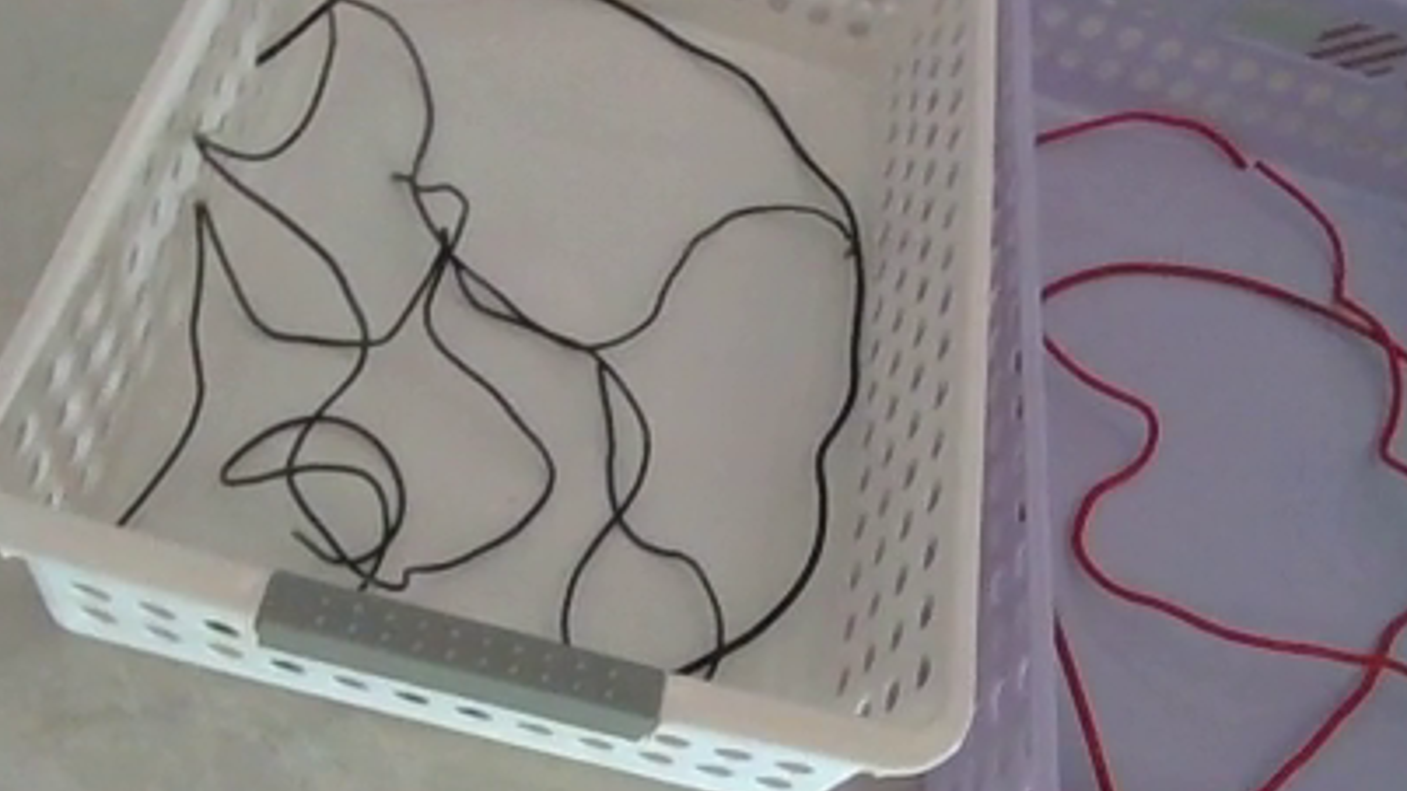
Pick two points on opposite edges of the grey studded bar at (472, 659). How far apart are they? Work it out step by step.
True size ≈ 7.9 cm
Edge pixels: (260, 605), (660, 708)
Size in pixels = √((660 - 260)² + (708 - 605)²) = 413 px
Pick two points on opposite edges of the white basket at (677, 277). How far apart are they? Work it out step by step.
True size ≈ 20.7 cm
Edge pixels: (121, 135), (986, 356)
Size in pixels = √((986 - 121)² + (356 - 135)²) = 893 px
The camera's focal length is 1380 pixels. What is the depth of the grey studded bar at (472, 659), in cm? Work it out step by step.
Depth = focal length · true size / size in pixels = 1380 · 7.9 / 413 = 26.4 cm
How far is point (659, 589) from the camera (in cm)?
36.8
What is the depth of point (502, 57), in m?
0.455
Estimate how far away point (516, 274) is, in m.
0.411
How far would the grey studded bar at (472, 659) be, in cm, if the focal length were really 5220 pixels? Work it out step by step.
Depth = focal length · true size / size in pixels = 5220 · 7.9 / 413 = 99.8 cm
